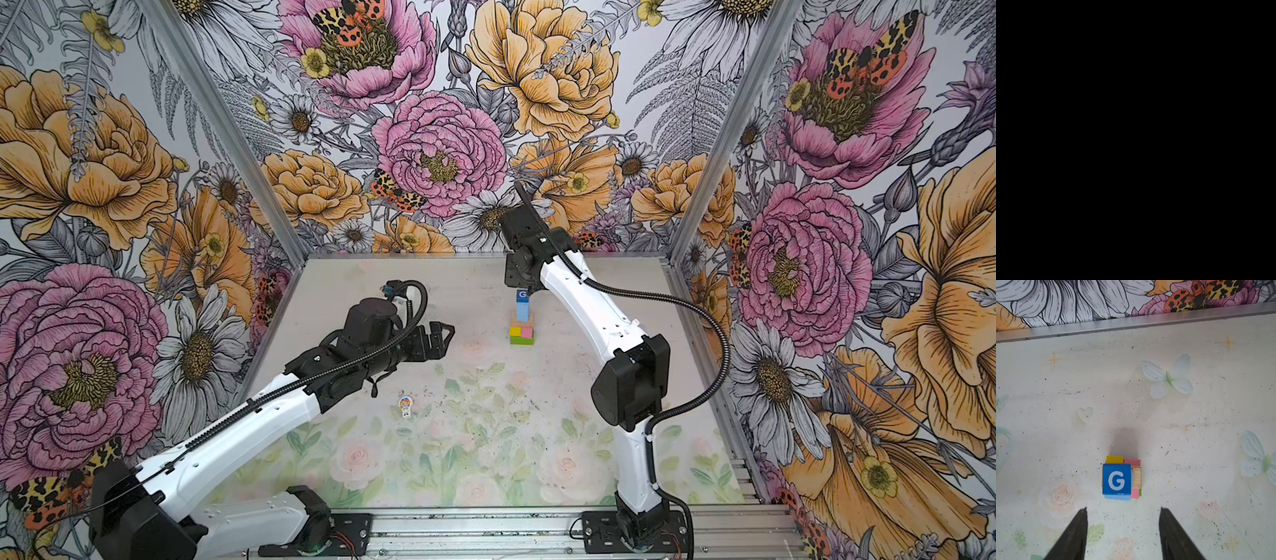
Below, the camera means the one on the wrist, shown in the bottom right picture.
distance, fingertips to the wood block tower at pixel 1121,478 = 69 millimetres
